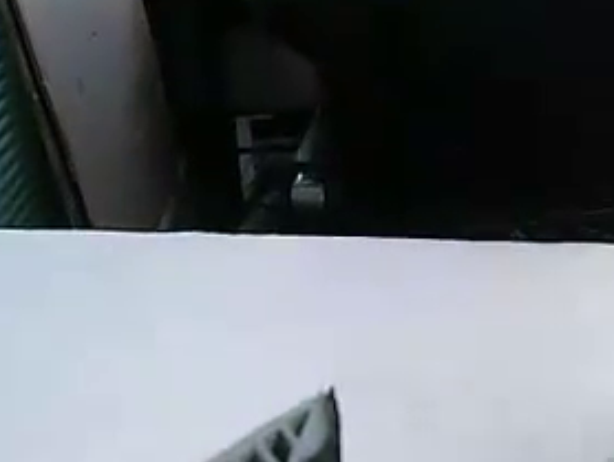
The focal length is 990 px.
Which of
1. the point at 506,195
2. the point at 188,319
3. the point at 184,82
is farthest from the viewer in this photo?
the point at 184,82

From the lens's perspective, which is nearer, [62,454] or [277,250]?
[62,454]

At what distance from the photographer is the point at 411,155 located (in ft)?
2.674

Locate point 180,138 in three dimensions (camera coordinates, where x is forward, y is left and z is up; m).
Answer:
(2.045, 0.254, 0.187)

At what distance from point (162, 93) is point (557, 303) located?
59.36 inches

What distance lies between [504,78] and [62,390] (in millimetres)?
418

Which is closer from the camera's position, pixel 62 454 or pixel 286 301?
pixel 62 454

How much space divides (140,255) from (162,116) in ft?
4.559

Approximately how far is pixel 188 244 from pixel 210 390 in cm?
12.7

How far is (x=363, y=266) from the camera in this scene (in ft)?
1.703

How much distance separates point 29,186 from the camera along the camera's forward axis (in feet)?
4.395

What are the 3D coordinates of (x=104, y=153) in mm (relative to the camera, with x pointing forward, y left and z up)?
(1571, 308, 119)

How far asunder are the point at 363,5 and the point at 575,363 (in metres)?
0.369

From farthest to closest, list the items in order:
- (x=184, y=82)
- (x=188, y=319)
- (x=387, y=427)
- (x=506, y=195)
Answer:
(x=184, y=82)
(x=506, y=195)
(x=188, y=319)
(x=387, y=427)

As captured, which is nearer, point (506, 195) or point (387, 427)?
point (387, 427)

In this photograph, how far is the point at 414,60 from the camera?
750 millimetres

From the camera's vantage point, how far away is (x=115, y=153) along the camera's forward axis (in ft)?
5.316

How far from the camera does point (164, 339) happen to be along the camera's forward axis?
47.6cm

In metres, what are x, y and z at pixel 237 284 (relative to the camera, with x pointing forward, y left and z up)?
(0.512, 0.035, -0.027)

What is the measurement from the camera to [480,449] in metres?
0.397

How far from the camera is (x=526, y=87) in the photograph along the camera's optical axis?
0.731 meters

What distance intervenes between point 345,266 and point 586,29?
0.290m

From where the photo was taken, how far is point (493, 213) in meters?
0.816
